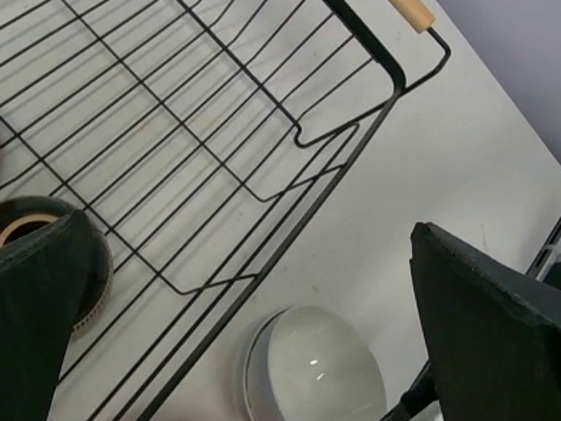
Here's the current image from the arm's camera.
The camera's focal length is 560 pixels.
Is point column 88, row 90 further away from the camera than point column 83, row 247? (Y/N)
Y
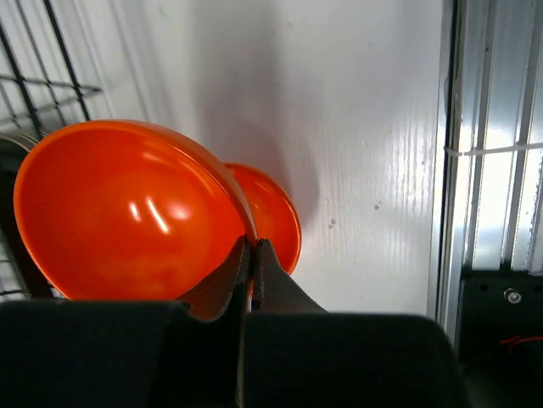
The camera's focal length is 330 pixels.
Is point column 81, row 167 further away from the camera than point column 479, row 267? (Y/N)
N
